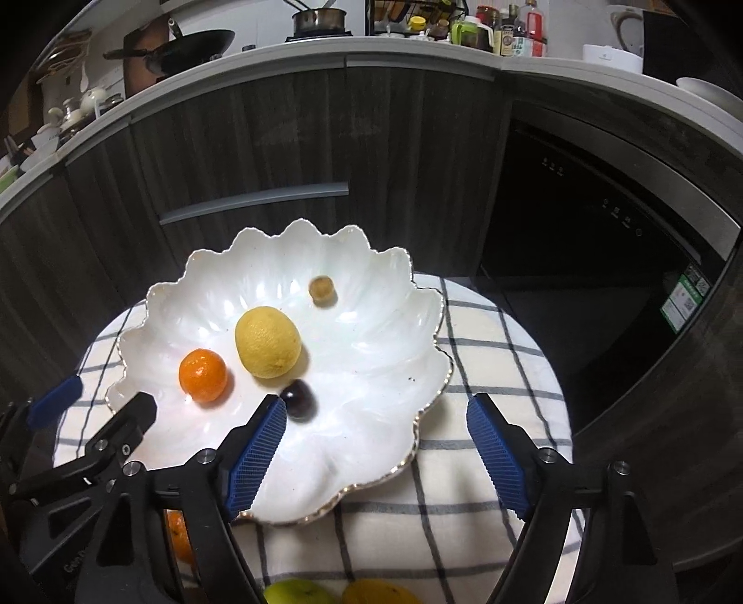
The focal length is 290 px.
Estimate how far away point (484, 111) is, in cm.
54.3
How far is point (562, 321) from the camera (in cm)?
49.8
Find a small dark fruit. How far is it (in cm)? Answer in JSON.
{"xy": [297, 397], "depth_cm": 19.8}
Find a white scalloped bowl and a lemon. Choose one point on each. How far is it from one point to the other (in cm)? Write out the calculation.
White scalloped bowl: pixel (372, 365), depth ≈ 24.5 cm
Lemon: pixel (267, 338), depth ≈ 20.6 cm
Gap in the image plane ≈ 8.3 cm
Depth gap = 24.5 - 20.6 = 3.9 cm
Straight-line distance = √(gap in the image plane² + depth gap²) = √(8.3² + 3.9²) = 9.2 cm
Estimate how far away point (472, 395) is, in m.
0.235
